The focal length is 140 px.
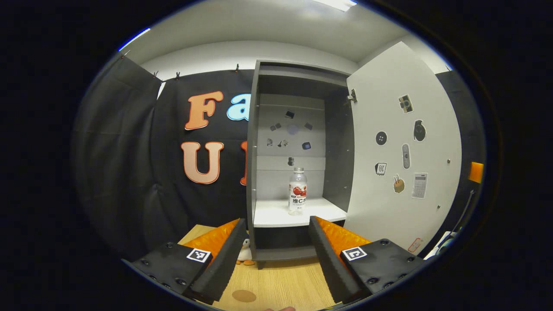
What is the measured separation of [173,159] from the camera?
805mm

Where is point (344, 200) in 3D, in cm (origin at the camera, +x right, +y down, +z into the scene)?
(27.9, 19.9, 48.2)

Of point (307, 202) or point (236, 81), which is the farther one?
point (236, 81)

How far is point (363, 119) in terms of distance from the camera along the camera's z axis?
0.369 m

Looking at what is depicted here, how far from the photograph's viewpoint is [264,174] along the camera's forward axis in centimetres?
67.7

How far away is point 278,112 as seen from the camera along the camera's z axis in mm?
698

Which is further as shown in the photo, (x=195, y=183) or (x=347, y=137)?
(x=195, y=183)

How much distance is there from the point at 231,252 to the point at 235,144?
2.612 feet

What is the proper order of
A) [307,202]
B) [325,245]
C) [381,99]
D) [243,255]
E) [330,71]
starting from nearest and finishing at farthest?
[325,245] → [381,99] → [330,71] → [243,255] → [307,202]

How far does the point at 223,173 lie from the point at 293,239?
596mm

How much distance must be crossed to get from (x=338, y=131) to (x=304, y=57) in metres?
1.163

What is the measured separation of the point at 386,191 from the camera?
26.5cm

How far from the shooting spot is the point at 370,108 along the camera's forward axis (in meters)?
0.331

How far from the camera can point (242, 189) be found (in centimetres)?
82.2

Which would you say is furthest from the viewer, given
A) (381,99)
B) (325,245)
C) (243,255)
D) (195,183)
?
(195,183)

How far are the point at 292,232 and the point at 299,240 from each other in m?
0.089

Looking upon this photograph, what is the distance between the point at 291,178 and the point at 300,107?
0.460 metres

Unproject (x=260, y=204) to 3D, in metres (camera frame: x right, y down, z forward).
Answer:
(-0.067, 0.245, 0.593)

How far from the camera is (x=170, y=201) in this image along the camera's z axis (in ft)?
2.534

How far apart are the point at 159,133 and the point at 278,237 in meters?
1.128

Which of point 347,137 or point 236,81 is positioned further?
point 236,81

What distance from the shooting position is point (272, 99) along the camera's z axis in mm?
696

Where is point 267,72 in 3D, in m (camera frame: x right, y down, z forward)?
(-0.028, -0.342, 0.404)
